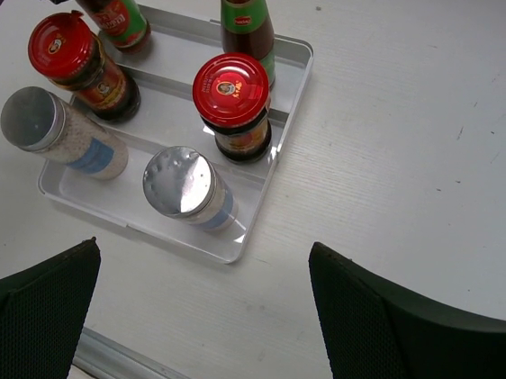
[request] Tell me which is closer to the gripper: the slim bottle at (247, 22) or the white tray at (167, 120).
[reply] the slim bottle
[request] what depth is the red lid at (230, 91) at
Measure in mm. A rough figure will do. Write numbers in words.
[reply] two hundred ninety-eight millimetres
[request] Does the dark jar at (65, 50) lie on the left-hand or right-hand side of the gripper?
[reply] left
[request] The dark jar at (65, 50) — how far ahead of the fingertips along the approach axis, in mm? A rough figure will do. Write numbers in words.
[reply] two hundred forty-four millimetres
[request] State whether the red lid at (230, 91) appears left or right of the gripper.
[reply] right
